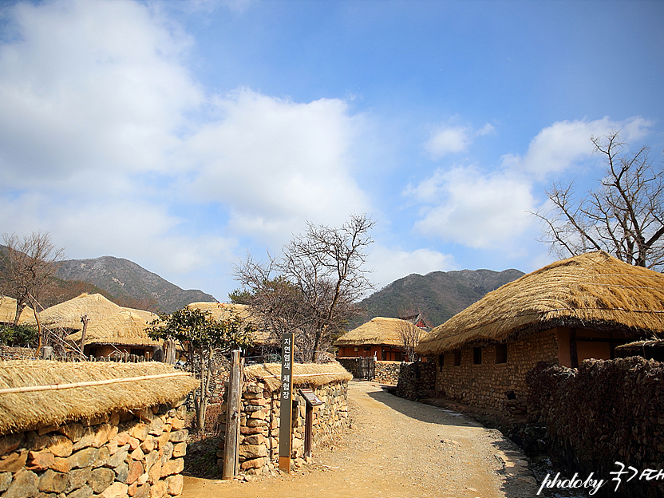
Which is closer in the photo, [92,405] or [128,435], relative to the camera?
[92,405]

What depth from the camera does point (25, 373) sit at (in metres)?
3.10

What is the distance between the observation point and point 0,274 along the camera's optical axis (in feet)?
113

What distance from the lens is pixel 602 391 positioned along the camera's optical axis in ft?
24.6

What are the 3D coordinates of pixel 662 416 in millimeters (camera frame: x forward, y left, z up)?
(5892, -4349, -2216)

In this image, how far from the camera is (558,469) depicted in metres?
8.31

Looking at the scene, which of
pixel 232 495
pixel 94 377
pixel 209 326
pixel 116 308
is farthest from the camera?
pixel 116 308

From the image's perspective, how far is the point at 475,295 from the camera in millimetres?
76386

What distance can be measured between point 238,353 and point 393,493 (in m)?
3.28

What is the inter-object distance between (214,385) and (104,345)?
14.3 meters

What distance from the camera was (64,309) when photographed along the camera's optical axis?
86.3 feet

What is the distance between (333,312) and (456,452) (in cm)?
628

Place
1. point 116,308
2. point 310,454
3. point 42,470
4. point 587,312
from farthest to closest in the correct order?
point 116,308, point 587,312, point 310,454, point 42,470

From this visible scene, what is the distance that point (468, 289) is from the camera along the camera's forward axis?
79951 mm

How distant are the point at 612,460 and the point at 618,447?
24cm

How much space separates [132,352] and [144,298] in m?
46.8

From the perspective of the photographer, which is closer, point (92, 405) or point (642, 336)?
point (92, 405)

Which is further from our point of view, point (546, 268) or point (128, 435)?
point (546, 268)

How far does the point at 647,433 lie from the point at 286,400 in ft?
17.2

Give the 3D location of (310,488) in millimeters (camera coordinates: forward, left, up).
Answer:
(6717, 341, -3690)

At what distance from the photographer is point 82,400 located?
337 centimetres

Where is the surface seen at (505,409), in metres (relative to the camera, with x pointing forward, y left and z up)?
(12.90, -5.05, -4.69)

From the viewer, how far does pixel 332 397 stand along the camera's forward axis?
10.4 metres
